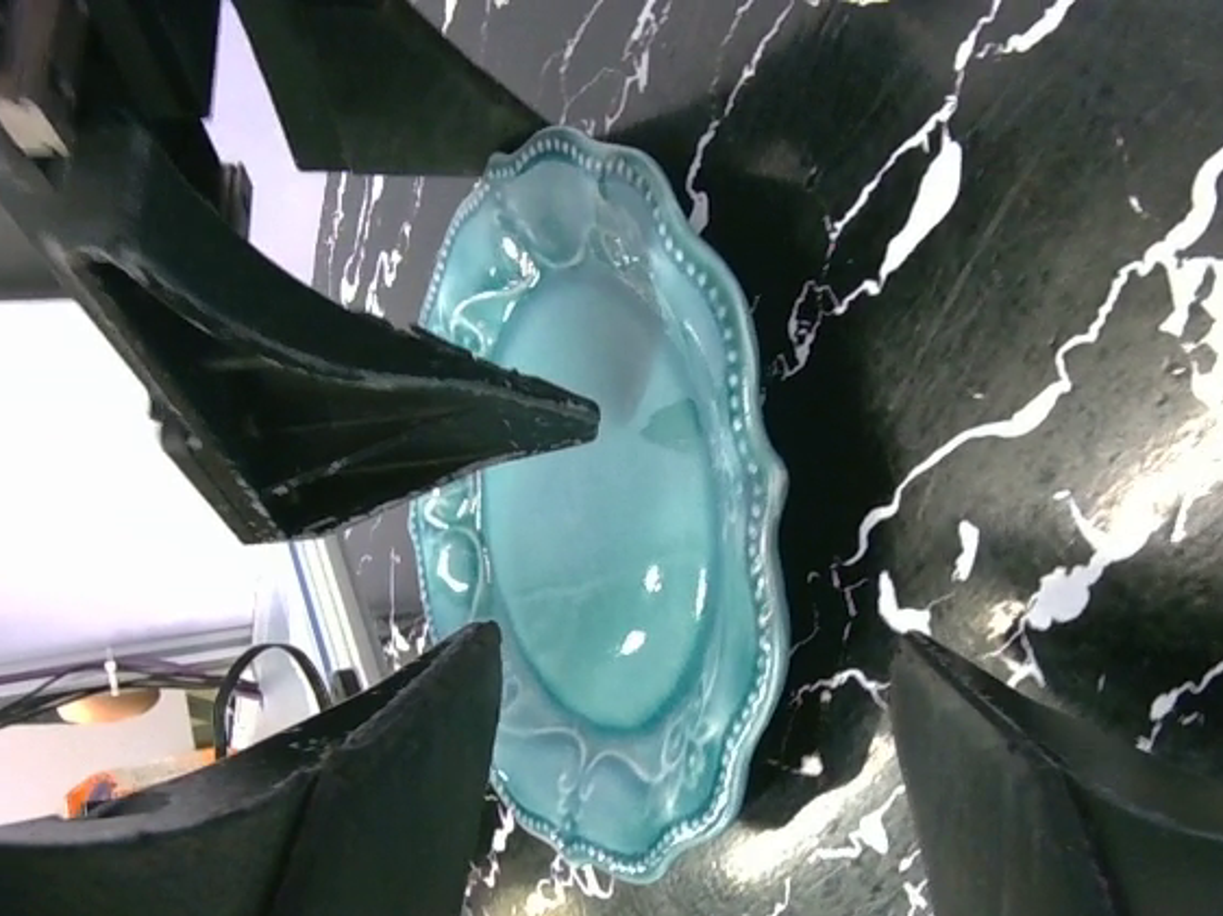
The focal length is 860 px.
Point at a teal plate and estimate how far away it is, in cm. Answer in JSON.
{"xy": [619, 555], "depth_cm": 24.0}
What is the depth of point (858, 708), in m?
0.184
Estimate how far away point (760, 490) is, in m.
0.168
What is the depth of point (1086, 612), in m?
0.141
